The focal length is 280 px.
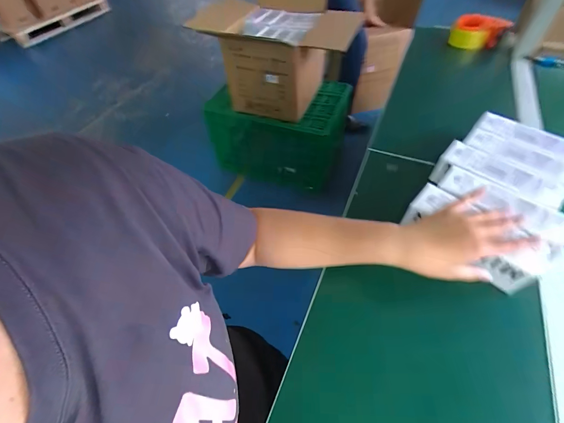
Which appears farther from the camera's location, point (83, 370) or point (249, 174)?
point (249, 174)

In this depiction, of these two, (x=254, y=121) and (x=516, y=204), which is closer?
(x=516, y=204)

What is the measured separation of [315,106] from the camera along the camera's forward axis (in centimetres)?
138.6

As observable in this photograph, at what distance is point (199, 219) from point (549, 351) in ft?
1.506

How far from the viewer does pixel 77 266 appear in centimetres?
16.9

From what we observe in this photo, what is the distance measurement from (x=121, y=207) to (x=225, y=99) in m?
1.313

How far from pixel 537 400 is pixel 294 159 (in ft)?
4.143

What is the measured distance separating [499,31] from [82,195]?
3.818ft

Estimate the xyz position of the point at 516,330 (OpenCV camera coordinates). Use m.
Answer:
(0.319, 0.163, 0.377)

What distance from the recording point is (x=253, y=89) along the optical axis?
4.029 ft

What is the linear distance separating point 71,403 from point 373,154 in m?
0.580

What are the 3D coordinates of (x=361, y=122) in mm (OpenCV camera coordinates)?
(512, -571, 1781)

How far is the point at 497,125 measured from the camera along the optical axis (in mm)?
522

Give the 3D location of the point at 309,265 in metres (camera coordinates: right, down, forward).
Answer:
(0.040, 0.079, 0.403)

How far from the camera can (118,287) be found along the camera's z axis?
7.23 inches

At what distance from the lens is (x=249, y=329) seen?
56.4cm

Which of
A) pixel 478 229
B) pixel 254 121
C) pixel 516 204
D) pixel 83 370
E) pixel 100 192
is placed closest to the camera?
pixel 83 370

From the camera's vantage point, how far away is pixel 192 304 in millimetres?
226

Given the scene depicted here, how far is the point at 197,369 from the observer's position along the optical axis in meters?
0.215

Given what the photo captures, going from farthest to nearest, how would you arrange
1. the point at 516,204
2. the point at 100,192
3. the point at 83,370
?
the point at 516,204
the point at 100,192
the point at 83,370

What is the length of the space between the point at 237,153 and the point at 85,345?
1487mm

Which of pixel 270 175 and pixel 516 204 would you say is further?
pixel 270 175

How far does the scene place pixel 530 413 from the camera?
339 millimetres
